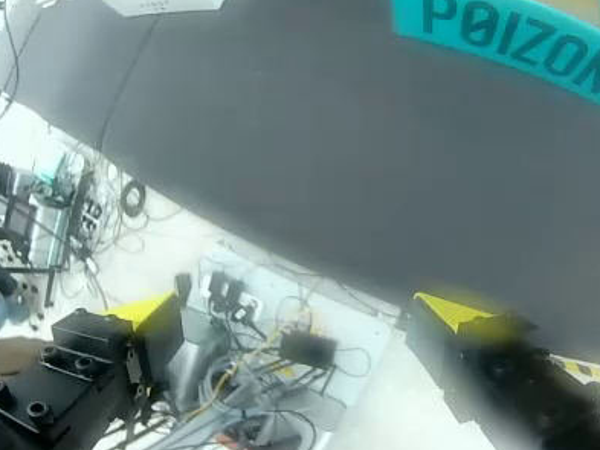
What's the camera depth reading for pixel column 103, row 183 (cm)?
168.0 centimetres
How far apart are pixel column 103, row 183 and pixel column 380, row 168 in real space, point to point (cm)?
180.5 centimetres
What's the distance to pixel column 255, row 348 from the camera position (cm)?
116.9 centimetres
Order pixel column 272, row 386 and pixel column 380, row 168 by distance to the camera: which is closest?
pixel column 380, row 168
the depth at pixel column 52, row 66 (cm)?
80.8 centimetres
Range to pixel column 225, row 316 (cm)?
119.9 centimetres
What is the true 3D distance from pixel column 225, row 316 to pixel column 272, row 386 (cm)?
32.7 centimetres
